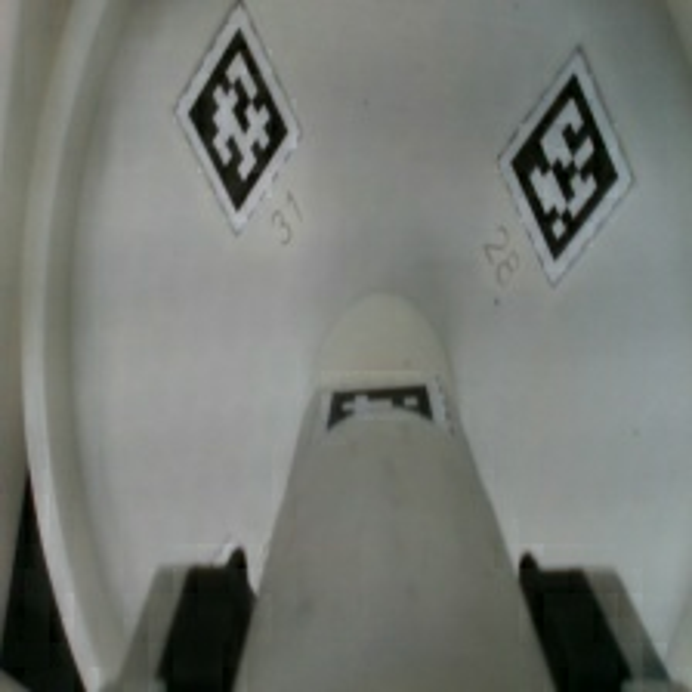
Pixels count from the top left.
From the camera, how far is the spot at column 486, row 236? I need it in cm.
The camera is 13.0cm from the spot at column 486, row 236.
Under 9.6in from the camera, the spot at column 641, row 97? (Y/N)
Y.
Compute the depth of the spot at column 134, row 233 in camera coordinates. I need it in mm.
The camera is 136mm from the spot at column 134, row 233.
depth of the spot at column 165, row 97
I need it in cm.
Maybe 13.0cm.
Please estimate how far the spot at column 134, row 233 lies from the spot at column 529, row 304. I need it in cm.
Roughly 10.9cm.
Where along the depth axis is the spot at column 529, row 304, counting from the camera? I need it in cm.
13.2cm, roughly.
